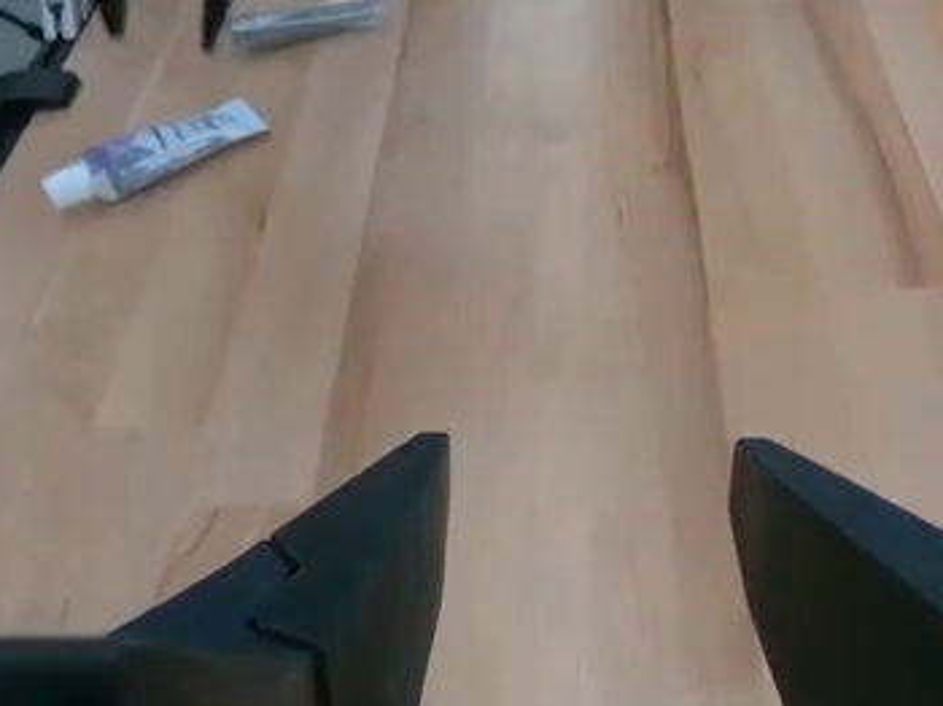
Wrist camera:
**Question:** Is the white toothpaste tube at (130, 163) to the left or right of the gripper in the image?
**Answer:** left

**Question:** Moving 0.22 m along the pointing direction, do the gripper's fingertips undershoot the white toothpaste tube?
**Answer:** yes

